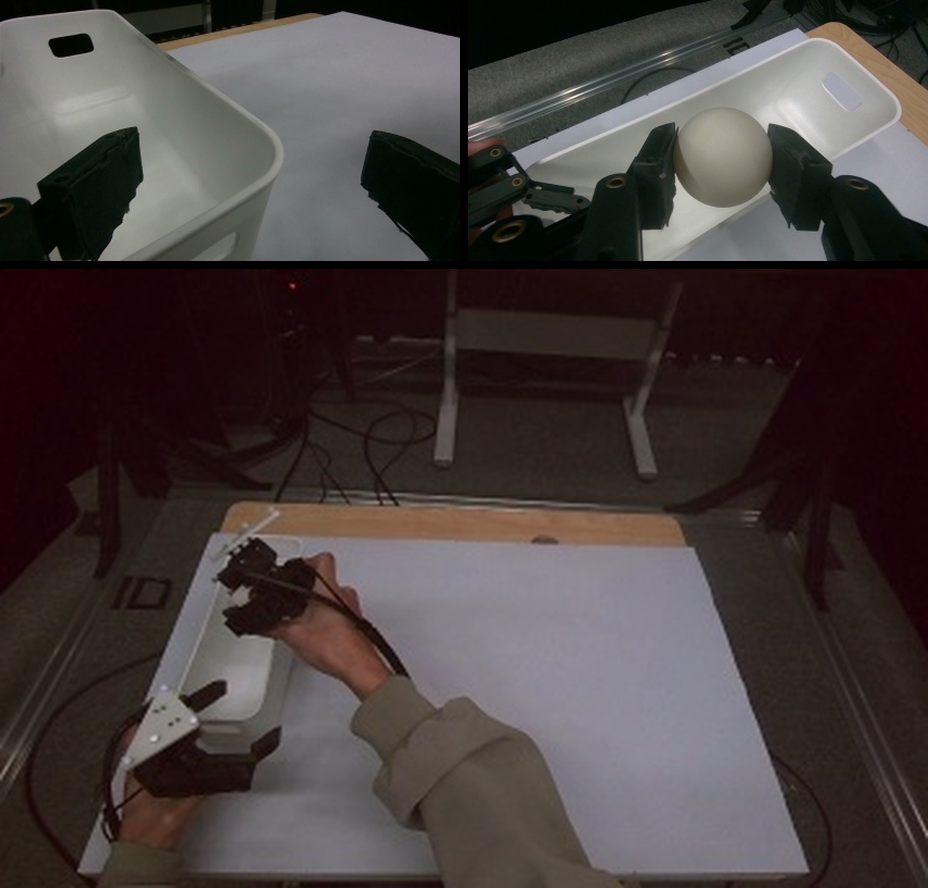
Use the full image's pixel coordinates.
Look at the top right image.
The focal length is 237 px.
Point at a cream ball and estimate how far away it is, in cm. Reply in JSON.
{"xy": [721, 157], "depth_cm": 8.3}
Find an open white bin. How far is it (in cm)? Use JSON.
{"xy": [842, 70], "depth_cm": 20.9}
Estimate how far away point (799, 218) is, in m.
0.08
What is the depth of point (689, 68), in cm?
119.2
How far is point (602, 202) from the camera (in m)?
0.06
